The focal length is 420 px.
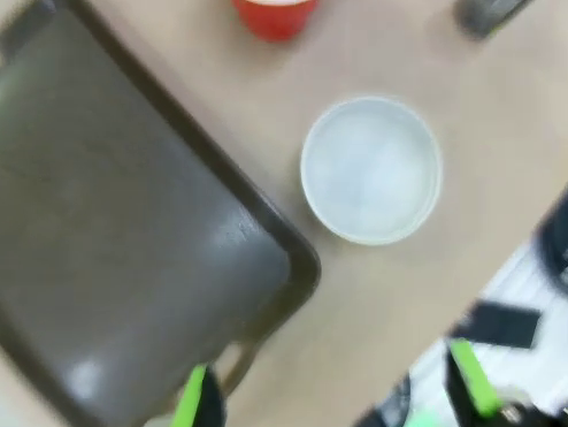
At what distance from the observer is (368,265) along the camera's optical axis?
1.238 feet

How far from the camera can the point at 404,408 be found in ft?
1.74

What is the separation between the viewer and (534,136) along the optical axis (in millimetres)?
369

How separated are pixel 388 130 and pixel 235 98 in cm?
13.9

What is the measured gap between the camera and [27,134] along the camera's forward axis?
0.32m

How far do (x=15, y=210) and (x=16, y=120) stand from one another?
80 millimetres

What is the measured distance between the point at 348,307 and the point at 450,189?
0.15 meters

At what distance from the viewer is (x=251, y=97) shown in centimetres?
35.8

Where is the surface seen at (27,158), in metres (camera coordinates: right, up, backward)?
(-0.227, 0.047, -0.318)

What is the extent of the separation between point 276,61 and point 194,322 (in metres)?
0.24

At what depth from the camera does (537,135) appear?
369 mm

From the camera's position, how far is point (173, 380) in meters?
0.34

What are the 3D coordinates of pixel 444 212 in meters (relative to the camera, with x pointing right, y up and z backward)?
(0.154, 0.001, -0.382)

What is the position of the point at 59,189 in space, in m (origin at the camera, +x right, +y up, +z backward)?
(-0.192, 0.020, -0.322)

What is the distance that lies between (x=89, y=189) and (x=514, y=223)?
401mm

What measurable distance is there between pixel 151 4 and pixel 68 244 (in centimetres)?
22.8

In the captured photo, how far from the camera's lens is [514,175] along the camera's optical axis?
37.5cm

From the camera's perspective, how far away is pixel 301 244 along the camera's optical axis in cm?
35.4
